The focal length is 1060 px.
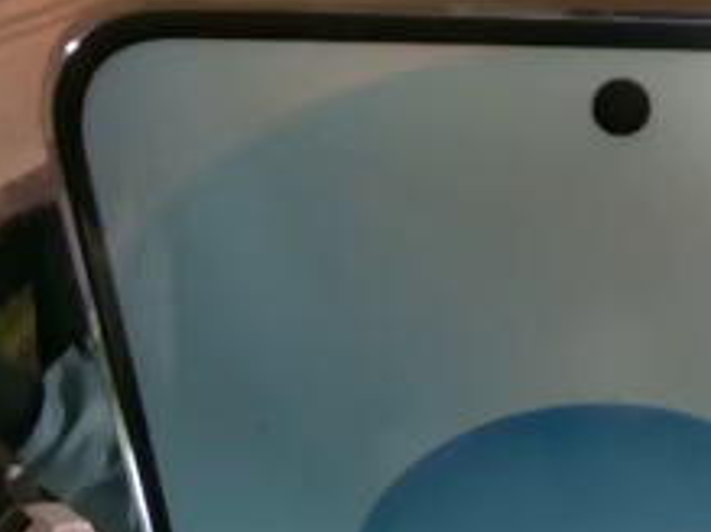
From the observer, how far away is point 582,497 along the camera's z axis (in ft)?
0.25

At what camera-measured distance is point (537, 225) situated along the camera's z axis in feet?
0.23

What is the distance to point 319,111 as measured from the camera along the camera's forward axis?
0.233 ft

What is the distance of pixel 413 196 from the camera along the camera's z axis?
72mm

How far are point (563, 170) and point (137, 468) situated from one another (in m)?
0.04

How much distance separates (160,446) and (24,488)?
0.44 m

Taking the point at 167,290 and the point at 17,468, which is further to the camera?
the point at 17,468

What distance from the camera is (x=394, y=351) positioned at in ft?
0.25

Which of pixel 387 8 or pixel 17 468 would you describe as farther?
pixel 17 468

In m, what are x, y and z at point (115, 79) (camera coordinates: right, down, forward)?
(-0.015, -0.012, 0.074)

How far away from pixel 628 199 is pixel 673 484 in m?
0.02

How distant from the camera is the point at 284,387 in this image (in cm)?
8.0

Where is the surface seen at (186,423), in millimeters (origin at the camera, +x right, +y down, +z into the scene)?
(-12, 12, 83)

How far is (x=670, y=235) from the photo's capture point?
68 mm

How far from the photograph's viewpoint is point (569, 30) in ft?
0.21

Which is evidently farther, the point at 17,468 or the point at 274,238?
the point at 17,468

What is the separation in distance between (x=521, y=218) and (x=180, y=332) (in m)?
0.03

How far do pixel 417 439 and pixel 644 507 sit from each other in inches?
0.71

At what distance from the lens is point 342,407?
0.08 metres

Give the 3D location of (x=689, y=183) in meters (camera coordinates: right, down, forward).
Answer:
(0.021, -0.006, 0.066)
